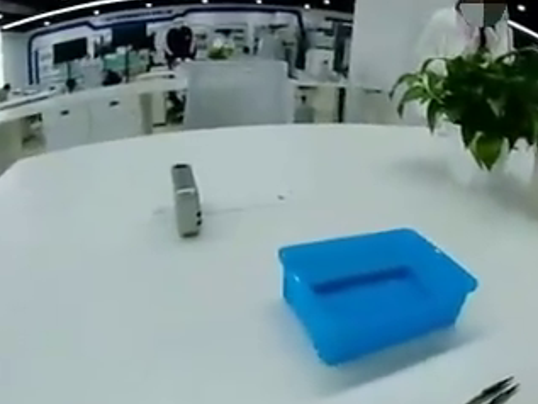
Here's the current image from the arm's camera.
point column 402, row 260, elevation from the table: 1.6 cm
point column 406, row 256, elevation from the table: 2.3 cm
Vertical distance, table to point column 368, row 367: 0.0 cm
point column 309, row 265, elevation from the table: 3.3 cm
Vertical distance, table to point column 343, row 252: 4.0 cm
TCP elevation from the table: 13.0 cm
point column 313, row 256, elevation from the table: 4.3 cm
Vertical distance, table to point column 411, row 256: 2.5 cm
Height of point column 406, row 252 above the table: 2.8 cm
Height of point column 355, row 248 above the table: 4.2 cm
